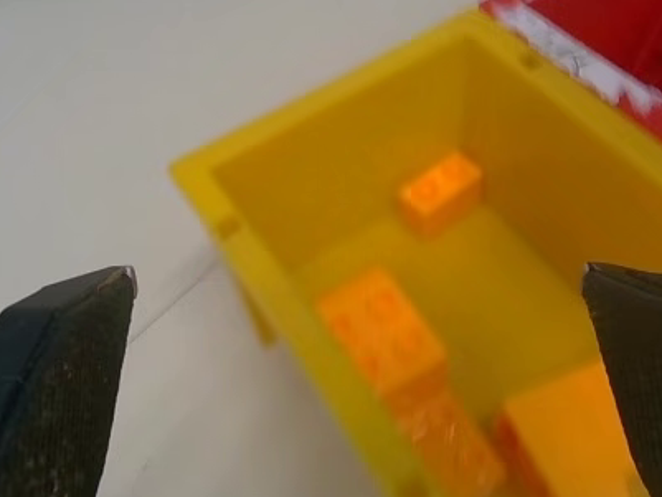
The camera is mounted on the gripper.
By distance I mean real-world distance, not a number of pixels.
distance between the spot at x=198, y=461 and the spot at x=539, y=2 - 8.0in
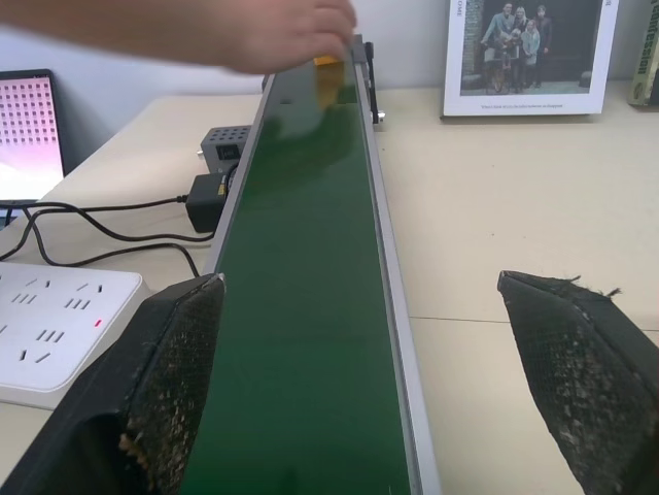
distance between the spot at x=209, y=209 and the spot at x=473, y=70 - 13.1in
